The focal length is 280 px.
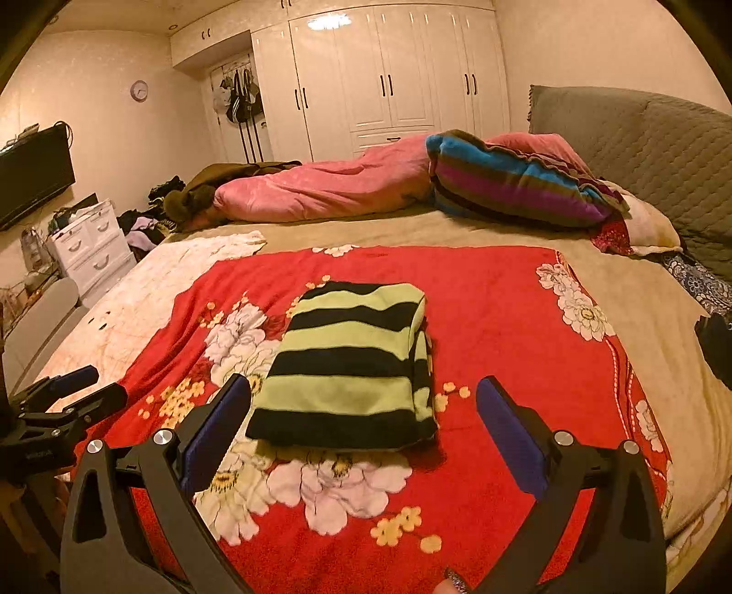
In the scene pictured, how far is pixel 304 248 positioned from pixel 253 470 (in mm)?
592

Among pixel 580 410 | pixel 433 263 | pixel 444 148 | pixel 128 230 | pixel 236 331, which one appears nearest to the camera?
pixel 580 410

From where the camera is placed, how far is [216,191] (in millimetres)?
1055

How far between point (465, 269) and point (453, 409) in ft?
1.032

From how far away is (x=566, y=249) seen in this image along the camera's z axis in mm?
569

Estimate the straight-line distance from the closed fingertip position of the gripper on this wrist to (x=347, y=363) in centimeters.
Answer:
17.7

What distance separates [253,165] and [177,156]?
204.1 cm

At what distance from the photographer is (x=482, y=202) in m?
0.687

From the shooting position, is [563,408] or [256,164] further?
[256,164]

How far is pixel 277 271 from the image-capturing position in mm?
610

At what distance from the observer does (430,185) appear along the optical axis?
33.05 inches

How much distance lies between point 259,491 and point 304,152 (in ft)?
9.134

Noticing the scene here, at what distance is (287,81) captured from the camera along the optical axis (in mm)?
1973

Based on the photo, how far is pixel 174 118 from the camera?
2021 mm

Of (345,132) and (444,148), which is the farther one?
(345,132)

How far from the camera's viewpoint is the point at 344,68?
1906 millimetres

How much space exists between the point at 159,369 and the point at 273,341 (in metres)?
0.229

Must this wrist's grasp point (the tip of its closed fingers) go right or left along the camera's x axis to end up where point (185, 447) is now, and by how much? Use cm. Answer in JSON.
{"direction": "left", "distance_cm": 5.5}

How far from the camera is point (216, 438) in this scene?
7.8 centimetres

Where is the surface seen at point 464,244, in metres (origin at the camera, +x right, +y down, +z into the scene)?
(0.245, -0.135, 0.643)

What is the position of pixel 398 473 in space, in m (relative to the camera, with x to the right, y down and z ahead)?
(0.035, 0.172, 0.239)

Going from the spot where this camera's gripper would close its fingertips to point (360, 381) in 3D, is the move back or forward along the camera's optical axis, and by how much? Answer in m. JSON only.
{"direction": "forward", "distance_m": 0.157}

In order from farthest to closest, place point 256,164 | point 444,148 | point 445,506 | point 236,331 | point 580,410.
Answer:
point 256,164 → point 444,148 → point 236,331 → point 580,410 → point 445,506

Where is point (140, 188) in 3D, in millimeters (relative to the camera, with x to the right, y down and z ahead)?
(-1974, -989, 1742)

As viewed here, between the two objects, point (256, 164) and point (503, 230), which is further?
point (256, 164)

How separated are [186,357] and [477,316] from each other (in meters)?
0.505

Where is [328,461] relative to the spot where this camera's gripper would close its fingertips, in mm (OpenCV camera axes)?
(-38, 132, 128)
